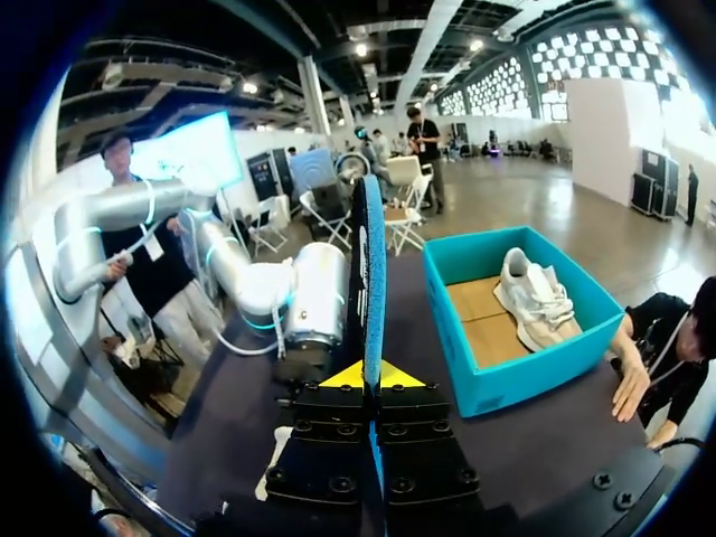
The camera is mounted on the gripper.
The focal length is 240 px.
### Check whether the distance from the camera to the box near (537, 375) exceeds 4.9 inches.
yes

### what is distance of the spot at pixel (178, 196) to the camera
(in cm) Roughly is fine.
~41 centimetres

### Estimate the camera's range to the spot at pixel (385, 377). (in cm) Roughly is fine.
~10 centimetres

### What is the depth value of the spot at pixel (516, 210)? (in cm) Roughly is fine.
~293 centimetres

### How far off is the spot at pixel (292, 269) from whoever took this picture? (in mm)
~419 millimetres

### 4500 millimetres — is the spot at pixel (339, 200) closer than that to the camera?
yes

